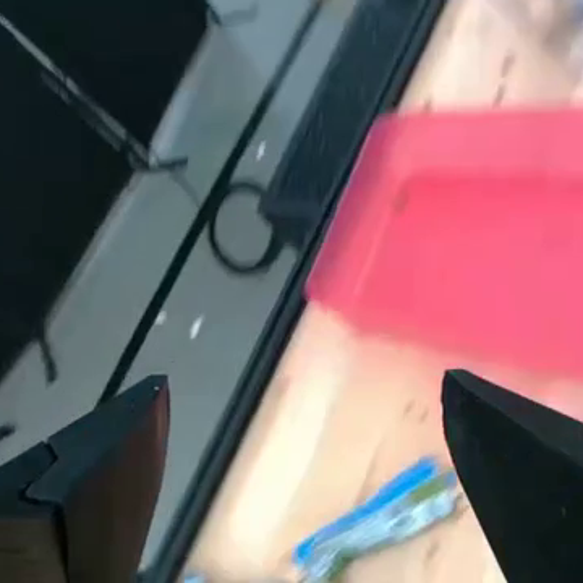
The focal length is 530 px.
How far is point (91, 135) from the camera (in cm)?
214.1
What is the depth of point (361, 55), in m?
1.01
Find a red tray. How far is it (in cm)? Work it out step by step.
Pixel: (535, 248)
Opposite edges: (511, 363), (552, 110)
Apparent size = √((552 − 511)² + (363 − 110)²) = 256 px
Physical size ≈ 18.6 cm
Distance from the camera = focal length × physical size / apparent size = 530 × 18.6 / 256 = 38.5 cm
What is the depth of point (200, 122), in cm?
228.1
